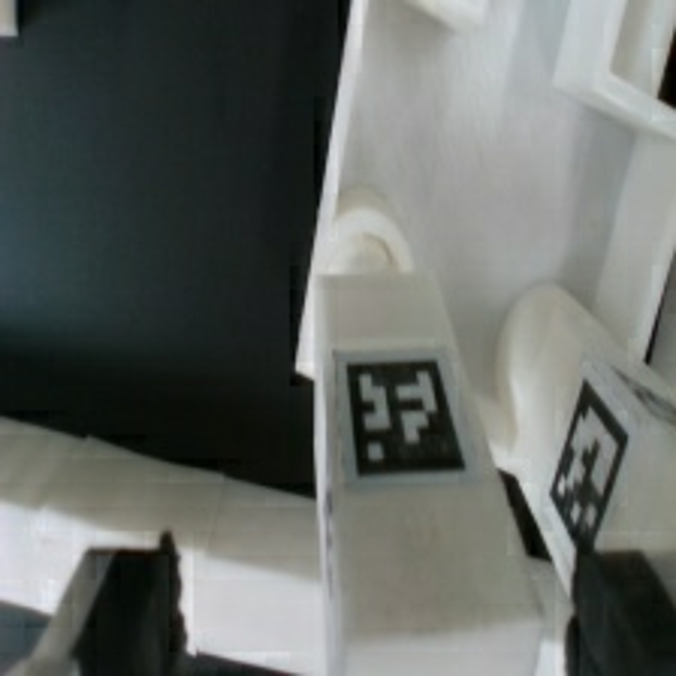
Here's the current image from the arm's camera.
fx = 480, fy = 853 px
depth of the spot at pixel (170, 158)
Roughly is fine. Tell me briefly.
Roughly 16 cm from the viewpoint.
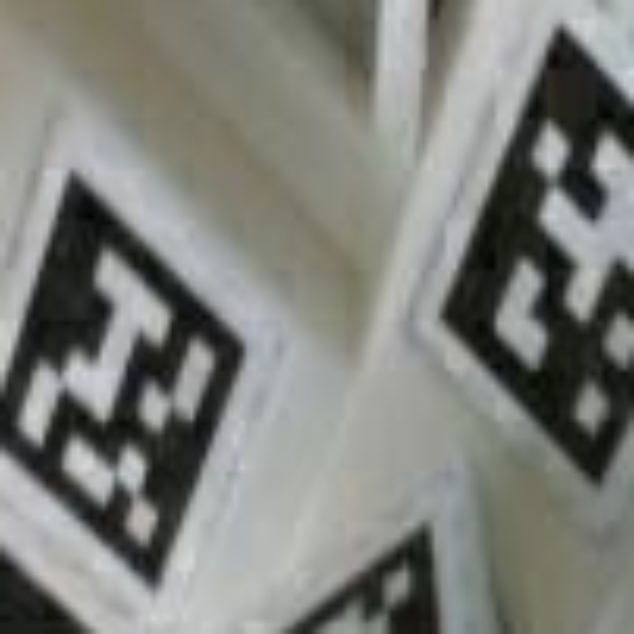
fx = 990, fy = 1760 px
depth of the spot at pixel (204, 511)
Roughly is fine. Tell me briefly.
Roughly 11 cm from the viewpoint.
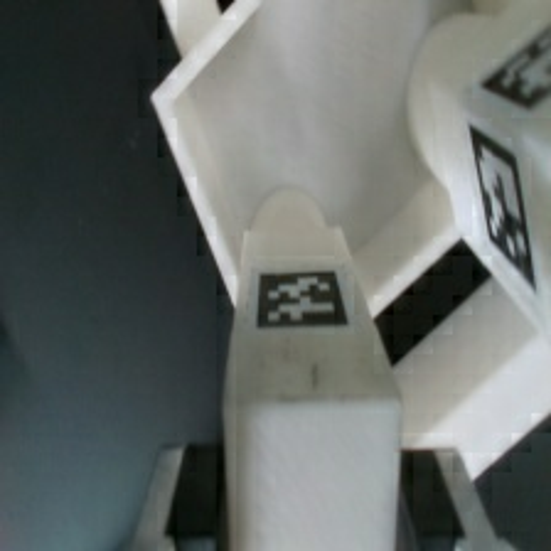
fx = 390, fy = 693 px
depth of the spot at pixel (146, 153)
Roughly is fine. Tell me briefly.
Roughly 14 cm from the viewpoint.
